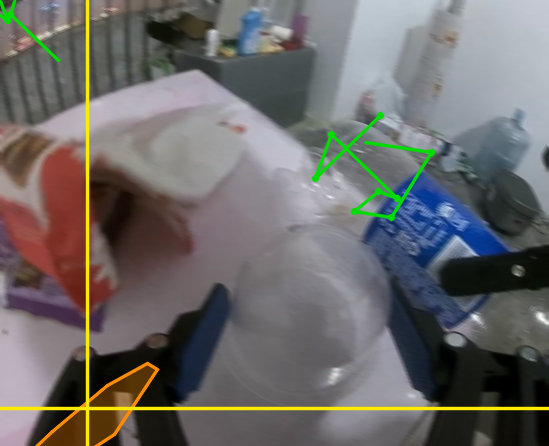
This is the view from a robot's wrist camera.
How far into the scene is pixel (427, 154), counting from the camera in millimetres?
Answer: That's 1137 mm.
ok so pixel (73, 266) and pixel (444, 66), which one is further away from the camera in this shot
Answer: It's pixel (444, 66).
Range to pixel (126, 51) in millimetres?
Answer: Close to 1531 mm.
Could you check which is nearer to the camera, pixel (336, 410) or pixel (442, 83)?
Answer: Closer: pixel (336, 410)
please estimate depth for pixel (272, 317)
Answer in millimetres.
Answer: Depth: 101 mm.
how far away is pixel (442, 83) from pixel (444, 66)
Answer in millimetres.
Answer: Straight line: 105 mm.
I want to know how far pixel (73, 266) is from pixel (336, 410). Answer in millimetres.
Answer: About 136 mm apart.
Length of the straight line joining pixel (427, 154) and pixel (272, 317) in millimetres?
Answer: Close to 1313 mm.
